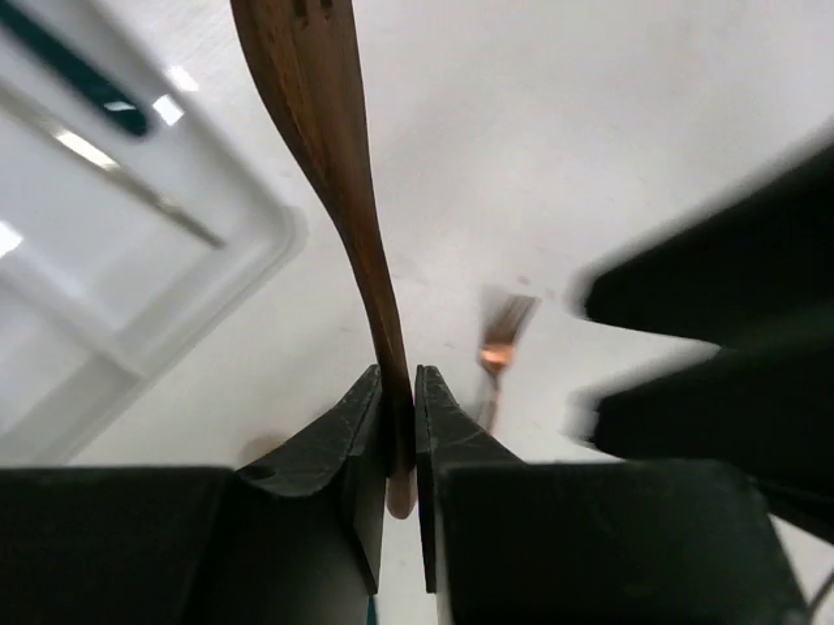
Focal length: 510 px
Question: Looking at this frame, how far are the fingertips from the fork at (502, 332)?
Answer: About 8.5 inches from the fork at (502, 332).

